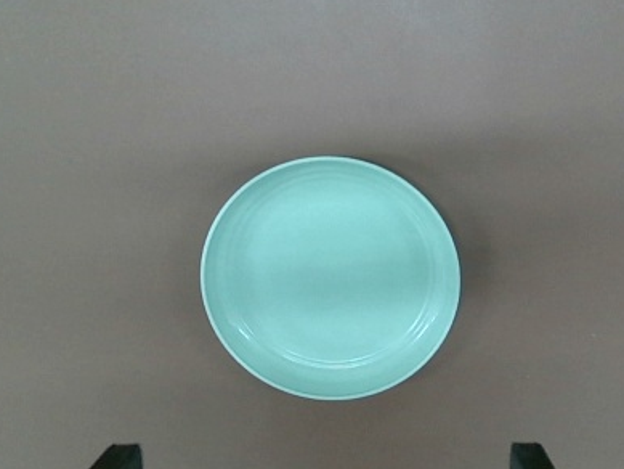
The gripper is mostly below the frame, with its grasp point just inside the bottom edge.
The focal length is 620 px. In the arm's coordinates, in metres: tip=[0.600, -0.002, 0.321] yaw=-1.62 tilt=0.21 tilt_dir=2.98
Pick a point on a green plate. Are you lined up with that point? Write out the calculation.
Green plate: pixel (332, 262)
Where the gripper would land: (362, 182)
Error right in the picture ≈ -0.025 m
Error up in the picture ≈ -0.064 m
Picture right, in the arm's axes = (cos(yaw), sin(yaw)) = (cos(-1.62), sin(-1.62)) = (-0.049, -0.999)
Picture up, in the arm's axes = (-sin(yaw), cos(yaw)) = (0.999, -0.049)
Move = error right · picture right + error up · picture up = -0.025 · (-0.049, -0.999) + (-0.064) · (0.999, -0.049) = (-0.063, 0.028) m
Target = tip + move = (0.600, -0.002) + (-0.063, 0.028) = (0.537, 0.026) m
Distance to move = √((-0.063)² + 0.028²) = 0.069 m
Lined up (within 0.02 m)? 0.069 ≥ 0.02, so no
